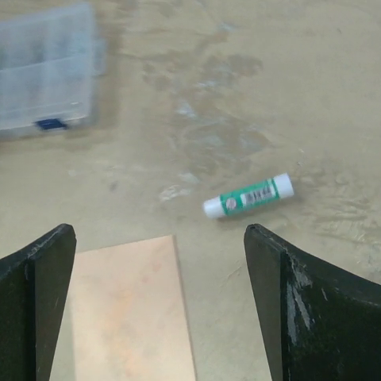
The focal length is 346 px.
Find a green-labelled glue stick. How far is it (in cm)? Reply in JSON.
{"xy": [247, 196], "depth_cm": 30.1}
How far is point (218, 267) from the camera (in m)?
0.31
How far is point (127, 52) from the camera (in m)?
0.39
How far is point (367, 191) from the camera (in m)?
0.30
